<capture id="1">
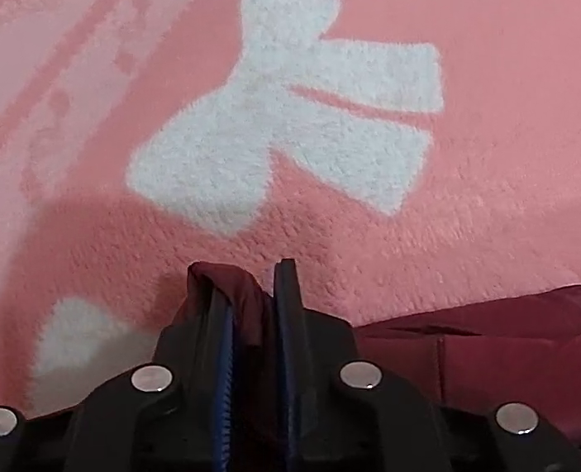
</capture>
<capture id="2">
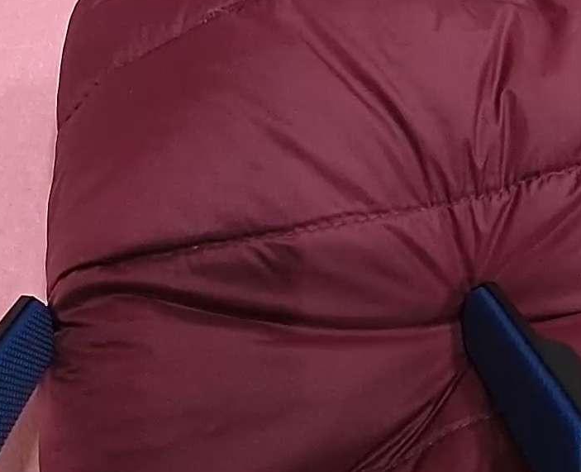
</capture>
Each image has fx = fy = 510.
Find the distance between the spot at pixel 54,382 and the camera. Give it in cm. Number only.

10.4

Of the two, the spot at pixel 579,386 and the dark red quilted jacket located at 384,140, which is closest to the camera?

spot at pixel 579,386

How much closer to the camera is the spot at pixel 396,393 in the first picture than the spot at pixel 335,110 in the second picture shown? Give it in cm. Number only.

2.7

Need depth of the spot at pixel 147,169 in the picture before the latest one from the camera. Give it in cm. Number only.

14.9

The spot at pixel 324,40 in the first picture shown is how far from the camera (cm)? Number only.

18.2

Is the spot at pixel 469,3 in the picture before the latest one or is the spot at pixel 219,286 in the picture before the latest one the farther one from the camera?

spot at pixel 469,3 in the picture before the latest one

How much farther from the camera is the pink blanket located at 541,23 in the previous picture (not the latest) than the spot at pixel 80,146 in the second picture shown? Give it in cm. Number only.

8.3

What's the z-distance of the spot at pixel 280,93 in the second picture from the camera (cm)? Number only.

10.6

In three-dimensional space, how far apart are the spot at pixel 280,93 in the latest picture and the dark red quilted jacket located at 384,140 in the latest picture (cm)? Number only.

2.4

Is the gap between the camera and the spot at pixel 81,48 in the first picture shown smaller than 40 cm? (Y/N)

Y

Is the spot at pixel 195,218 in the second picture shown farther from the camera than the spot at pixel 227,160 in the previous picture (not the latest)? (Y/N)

N

